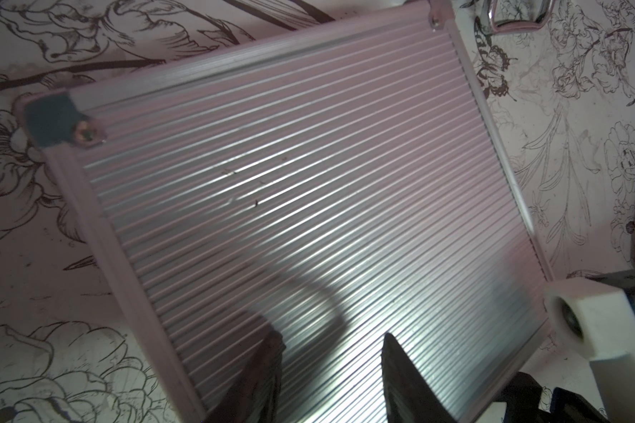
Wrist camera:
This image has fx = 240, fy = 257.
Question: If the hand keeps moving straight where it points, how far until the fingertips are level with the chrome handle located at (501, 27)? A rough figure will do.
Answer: 23 centimetres

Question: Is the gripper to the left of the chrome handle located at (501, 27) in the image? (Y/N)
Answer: Y

